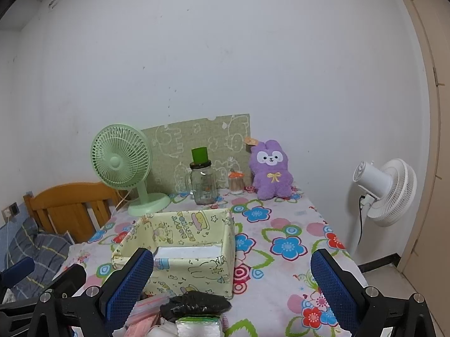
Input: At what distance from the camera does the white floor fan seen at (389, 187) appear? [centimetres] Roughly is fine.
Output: 56
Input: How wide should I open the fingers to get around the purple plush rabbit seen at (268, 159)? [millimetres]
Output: 116
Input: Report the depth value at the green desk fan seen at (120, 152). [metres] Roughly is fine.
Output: 0.49
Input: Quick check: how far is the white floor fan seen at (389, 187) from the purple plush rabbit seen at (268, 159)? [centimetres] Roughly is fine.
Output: 49
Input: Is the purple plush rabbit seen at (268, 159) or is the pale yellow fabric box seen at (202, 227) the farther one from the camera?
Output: purple plush rabbit
